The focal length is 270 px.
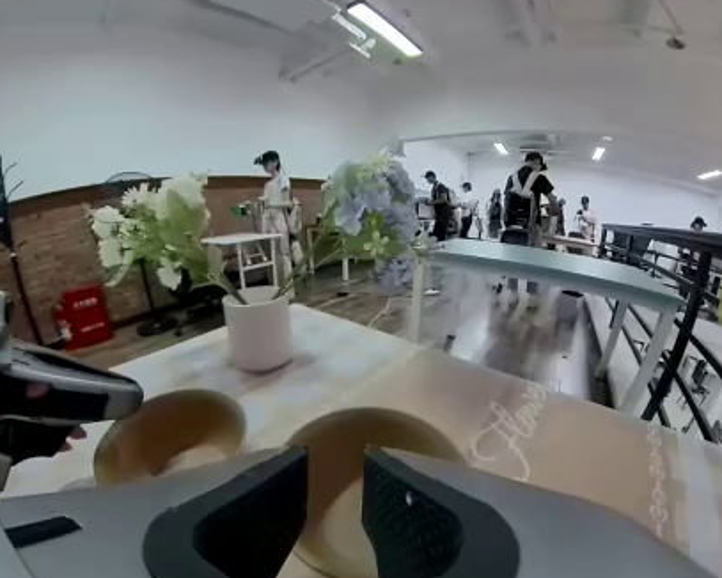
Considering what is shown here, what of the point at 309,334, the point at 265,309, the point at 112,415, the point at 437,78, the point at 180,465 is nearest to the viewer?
the point at 112,415

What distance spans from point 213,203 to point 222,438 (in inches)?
118.55

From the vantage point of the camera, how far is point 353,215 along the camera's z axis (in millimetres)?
234

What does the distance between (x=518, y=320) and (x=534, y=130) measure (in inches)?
95.78

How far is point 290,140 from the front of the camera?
10.359ft

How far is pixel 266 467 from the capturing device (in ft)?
0.249

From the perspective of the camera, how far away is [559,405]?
250 millimetres

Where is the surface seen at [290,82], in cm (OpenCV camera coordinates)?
(-83.7, -267.2, 295.8)

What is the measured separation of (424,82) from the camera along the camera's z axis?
3.458 m

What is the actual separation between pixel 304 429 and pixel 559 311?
3.281m

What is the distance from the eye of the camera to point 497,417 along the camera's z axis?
0.782 ft

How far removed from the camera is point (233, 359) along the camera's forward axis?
0.315 m

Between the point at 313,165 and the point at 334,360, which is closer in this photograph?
the point at 334,360

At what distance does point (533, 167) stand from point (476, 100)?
61.11 inches

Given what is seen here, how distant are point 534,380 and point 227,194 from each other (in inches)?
127.57

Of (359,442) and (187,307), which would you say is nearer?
(359,442)

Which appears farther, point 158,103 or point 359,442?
point 158,103

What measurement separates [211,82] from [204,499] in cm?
350.8

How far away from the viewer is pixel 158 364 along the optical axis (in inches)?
12.11

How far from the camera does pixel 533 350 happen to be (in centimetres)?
181.6

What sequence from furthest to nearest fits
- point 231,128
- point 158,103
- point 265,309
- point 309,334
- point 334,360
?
point 231,128, point 158,103, point 309,334, point 334,360, point 265,309

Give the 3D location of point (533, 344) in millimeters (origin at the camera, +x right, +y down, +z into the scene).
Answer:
(1351, 406, 1902)

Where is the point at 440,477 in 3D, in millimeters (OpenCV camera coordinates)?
(27, 60, 73)
